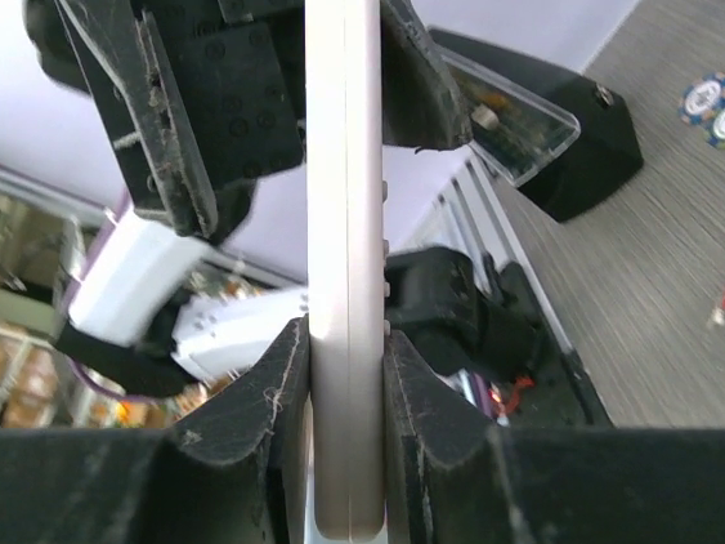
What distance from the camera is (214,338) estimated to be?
0.465m

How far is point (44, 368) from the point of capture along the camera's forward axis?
365.7cm

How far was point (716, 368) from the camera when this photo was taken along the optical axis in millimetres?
342

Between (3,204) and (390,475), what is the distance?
74.3 centimetres

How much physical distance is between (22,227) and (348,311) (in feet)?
2.426

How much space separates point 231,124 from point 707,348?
12.77 inches

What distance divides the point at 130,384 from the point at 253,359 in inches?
4.34

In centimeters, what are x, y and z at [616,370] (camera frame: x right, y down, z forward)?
(18.5, 7.2, 40.6)

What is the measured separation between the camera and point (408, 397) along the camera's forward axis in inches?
3.73

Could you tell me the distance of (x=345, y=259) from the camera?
120mm

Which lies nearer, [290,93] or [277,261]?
[290,93]

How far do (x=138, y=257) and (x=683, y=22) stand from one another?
481 mm

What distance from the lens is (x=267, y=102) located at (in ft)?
0.625

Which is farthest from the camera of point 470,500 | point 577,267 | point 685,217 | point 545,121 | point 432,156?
point 432,156

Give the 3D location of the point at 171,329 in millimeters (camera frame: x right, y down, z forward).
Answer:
(-164, 49, 476)

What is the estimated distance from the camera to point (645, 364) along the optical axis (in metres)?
0.387

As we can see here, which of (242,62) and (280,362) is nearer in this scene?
(280,362)

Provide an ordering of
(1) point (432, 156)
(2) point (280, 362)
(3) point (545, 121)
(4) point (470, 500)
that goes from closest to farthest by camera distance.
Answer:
1. (4) point (470, 500)
2. (2) point (280, 362)
3. (3) point (545, 121)
4. (1) point (432, 156)

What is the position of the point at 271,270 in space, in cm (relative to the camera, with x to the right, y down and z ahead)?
(-13.3, -0.3, 80.9)

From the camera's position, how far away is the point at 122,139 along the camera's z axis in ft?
0.559

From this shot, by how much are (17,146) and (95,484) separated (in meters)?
0.762

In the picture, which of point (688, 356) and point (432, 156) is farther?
point (432, 156)

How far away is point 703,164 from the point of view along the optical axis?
1.326 feet
